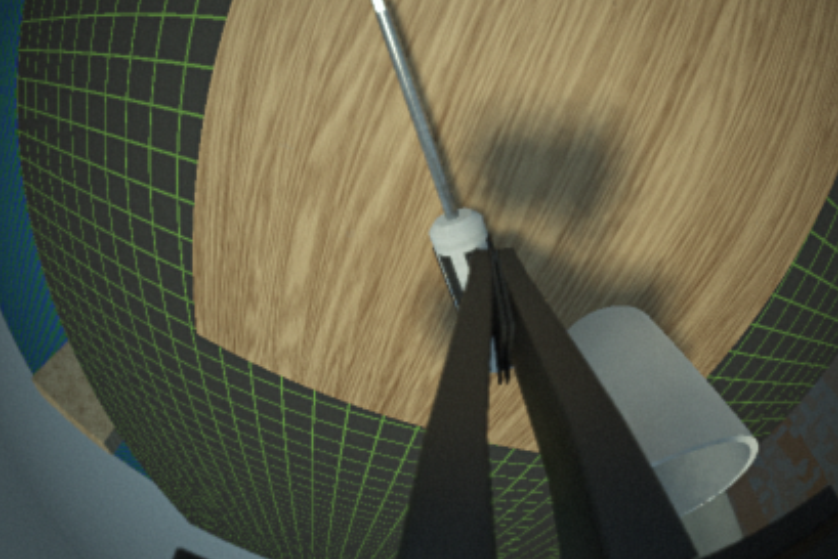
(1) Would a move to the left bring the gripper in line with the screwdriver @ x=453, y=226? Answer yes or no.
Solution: yes
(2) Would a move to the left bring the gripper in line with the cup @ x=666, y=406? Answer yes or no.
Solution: no
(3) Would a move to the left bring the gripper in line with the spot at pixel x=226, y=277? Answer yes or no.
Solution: yes
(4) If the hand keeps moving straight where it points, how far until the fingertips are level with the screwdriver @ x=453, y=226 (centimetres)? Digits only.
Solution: 1.5
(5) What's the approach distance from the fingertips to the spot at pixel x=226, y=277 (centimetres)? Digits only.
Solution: 3.8
